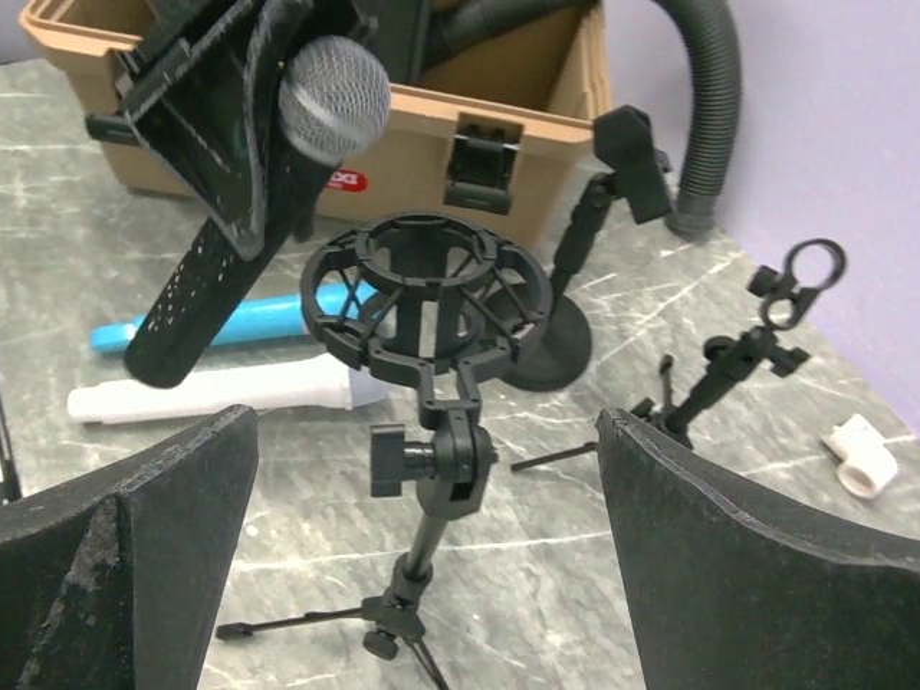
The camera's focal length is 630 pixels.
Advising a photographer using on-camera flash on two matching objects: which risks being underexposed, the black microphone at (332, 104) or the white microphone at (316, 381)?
the white microphone
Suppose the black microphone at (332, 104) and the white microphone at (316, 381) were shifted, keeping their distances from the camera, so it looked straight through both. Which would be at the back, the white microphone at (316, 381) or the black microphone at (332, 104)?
the white microphone
